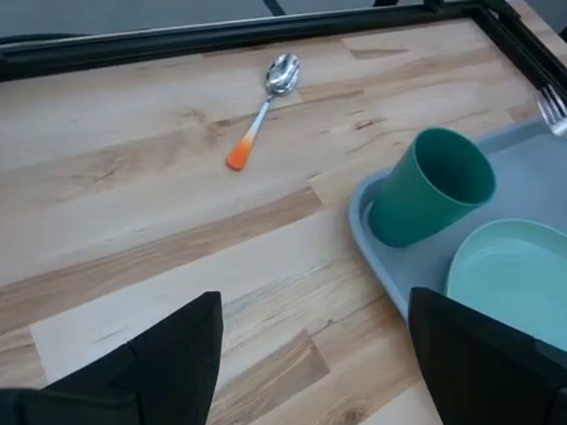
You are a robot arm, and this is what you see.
**To shove the cup toward the middle of the image, which side of it do you press on, right or left?**
right

**To centre the cup in view, should the wrist camera pan right or left?**
right

**If you stood in front of the camera looking at it, would the plate seen at x=527, y=276 be on your right?**
no

